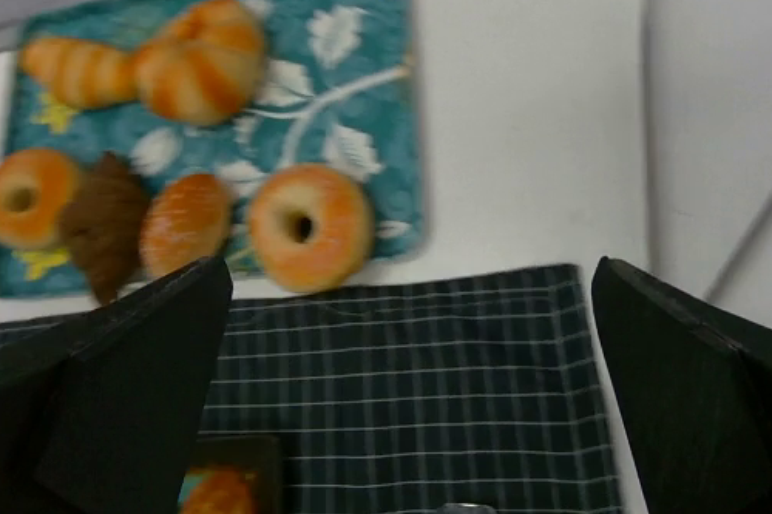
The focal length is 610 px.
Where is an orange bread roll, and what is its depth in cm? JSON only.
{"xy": [311, 221], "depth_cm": 42.3}
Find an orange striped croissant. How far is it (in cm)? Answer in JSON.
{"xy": [201, 70], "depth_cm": 45.0}
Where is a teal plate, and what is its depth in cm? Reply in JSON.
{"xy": [335, 105], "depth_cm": 47.1}
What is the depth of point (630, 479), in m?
0.355
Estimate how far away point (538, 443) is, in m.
0.372
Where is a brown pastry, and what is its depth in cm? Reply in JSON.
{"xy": [101, 218], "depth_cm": 44.1}
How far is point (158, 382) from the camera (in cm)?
10.9
